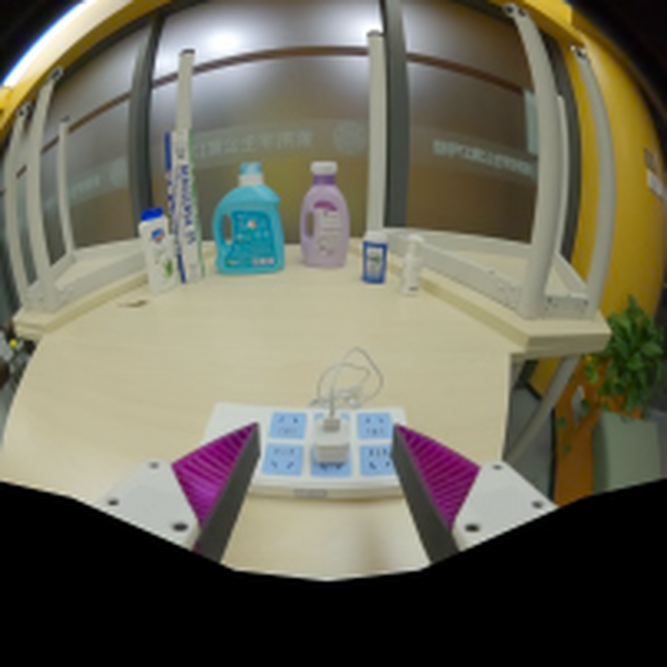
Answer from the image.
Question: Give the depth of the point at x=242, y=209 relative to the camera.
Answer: ~61.9 centimeters

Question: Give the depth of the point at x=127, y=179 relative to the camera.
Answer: ~83.8 centimeters

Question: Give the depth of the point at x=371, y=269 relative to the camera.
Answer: ~63.3 centimeters

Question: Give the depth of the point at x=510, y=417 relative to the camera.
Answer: ~123.3 centimeters

